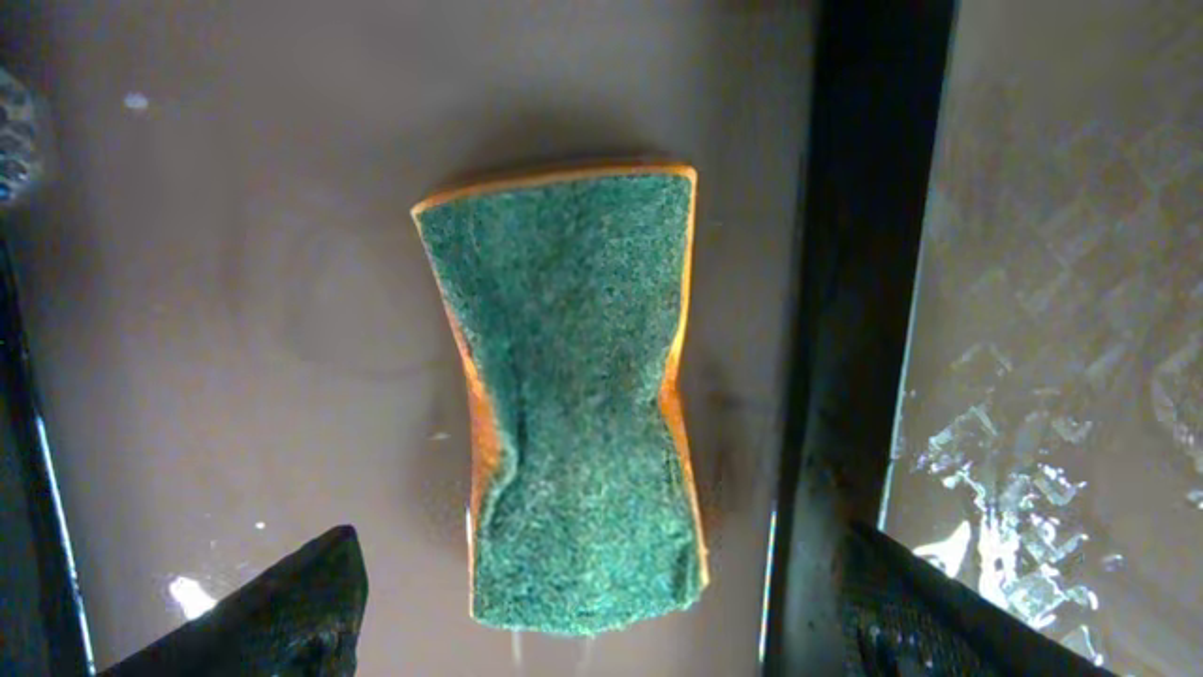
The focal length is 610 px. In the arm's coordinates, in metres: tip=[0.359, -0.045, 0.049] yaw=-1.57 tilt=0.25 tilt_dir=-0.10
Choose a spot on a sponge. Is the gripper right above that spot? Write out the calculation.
Sponge: at (572, 442)
Spot straight below the gripper: (595, 479)
Gap right in the image ≈ -0.005 m
Gap up in the image ≈ 0.007 m
Image right, in the arm's axes = (cos(yaw), sin(yaw)) = (cos(-1.57), sin(-1.57)) = (0.001, -1.000)
Image up, in the arm's axes = (-sin(yaw), cos(yaw)) = (1.000, 0.001)
Move = gap right × image right + gap up × image up = -0.005 × (0.001, -1.000) + 0.007 × (1.000, 0.001) = (0.007, 0.005) m
New position = tip + move = (0.359, -0.045) + (0.007, 0.005) = (0.366, -0.040) m
Length of the move = √(0.007² + 0.005²) = 0.009 m
Lined up (within 0.02 m)? 0.009 < 0.02, so yes
